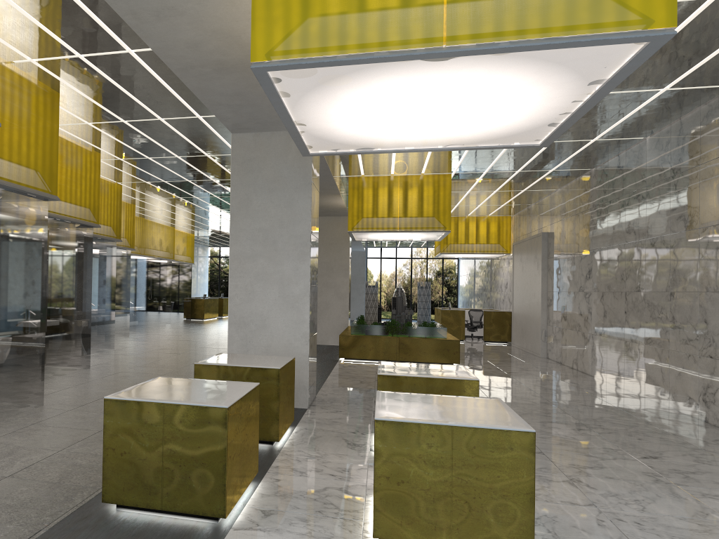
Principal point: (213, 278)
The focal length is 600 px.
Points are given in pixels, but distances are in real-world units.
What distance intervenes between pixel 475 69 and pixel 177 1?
10.5 ft

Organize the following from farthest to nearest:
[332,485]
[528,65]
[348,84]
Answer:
[332,485] → [348,84] → [528,65]

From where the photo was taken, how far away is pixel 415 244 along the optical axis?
45400mm

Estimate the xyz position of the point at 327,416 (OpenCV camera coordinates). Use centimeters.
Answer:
(204, 248, 1078)

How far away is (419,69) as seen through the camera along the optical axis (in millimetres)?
5042

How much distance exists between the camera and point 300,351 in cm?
1152

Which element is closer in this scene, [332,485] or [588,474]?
[332,485]

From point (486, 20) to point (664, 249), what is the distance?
1116cm

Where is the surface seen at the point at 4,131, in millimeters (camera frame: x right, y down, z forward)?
(-3396, -2392, 9746)

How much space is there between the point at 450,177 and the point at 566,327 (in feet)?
20.9

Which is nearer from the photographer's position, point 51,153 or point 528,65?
point 528,65

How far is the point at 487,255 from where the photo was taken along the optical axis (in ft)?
96.6

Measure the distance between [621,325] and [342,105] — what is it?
12894 millimetres

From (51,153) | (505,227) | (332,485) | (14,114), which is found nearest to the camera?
(332,485)

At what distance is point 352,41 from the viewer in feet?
15.8

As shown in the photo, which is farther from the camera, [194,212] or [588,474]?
[194,212]

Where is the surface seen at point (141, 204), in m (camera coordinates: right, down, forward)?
(-3.20, -3.29, 26.58)

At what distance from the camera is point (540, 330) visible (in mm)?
21825

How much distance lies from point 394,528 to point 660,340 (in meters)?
11.1

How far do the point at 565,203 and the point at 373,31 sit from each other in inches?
714

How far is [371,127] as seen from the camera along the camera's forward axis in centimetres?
686

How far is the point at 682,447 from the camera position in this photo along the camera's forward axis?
29.9 feet

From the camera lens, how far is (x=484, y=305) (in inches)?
1386
